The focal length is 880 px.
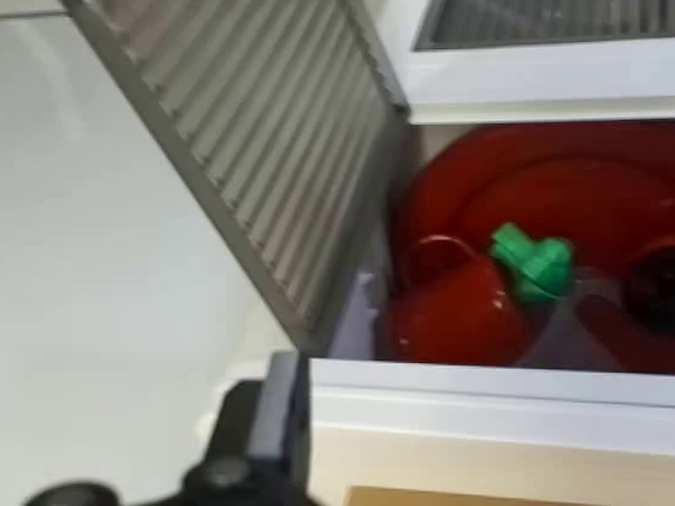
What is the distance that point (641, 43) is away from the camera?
532mm

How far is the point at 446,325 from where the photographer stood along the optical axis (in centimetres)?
60.2

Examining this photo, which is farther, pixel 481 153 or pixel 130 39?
pixel 481 153

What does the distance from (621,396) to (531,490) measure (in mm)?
54

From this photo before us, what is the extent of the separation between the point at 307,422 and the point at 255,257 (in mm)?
286

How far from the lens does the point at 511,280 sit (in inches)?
24.00

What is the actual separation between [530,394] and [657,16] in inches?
12.41

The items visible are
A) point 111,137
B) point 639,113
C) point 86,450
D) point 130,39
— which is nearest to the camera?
point 130,39

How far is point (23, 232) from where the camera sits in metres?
1.085

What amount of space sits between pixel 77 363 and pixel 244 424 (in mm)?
802

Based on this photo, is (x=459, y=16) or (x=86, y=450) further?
(x=86, y=450)

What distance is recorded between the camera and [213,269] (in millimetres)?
939

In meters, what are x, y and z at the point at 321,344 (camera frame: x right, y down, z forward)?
(-0.008, 0.049, 0.466)

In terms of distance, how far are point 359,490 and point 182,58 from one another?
20.4 centimetres

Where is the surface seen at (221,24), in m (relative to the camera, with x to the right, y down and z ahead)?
(-0.052, -0.104, 0.409)

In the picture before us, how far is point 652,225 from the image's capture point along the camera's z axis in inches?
22.86

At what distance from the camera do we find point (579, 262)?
614 mm

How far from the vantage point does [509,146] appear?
566 millimetres

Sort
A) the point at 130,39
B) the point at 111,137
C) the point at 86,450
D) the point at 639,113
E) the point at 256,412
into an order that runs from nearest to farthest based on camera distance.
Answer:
the point at 256,412 → the point at 130,39 → the point at 639,113 → the point at 86,450 → the point at 111,137

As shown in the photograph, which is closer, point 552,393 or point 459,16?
point 552,393

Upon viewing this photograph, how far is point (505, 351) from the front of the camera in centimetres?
59.5

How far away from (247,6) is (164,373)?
0.493 m

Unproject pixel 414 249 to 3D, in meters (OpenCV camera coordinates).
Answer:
(0.055, -0.002, 0.620)
